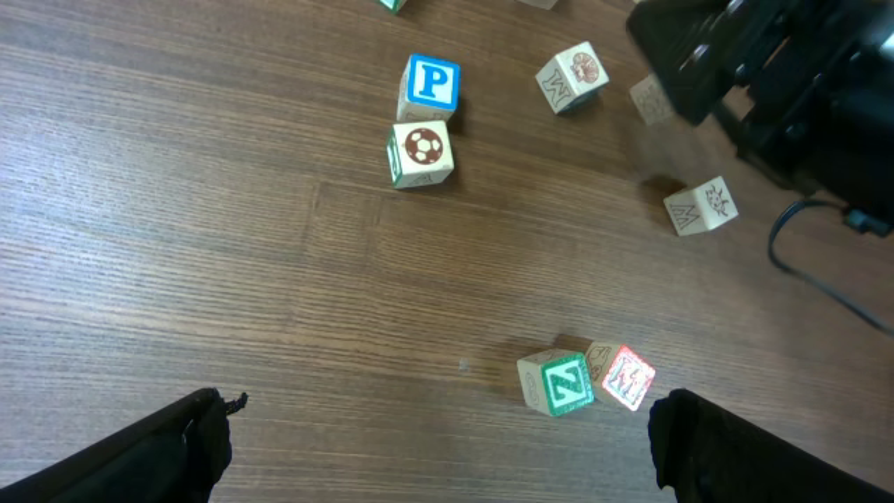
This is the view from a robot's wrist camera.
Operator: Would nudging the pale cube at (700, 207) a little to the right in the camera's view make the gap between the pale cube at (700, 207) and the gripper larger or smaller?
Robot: Larger.
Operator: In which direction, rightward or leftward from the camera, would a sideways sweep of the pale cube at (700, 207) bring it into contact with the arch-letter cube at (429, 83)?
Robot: Leftward.
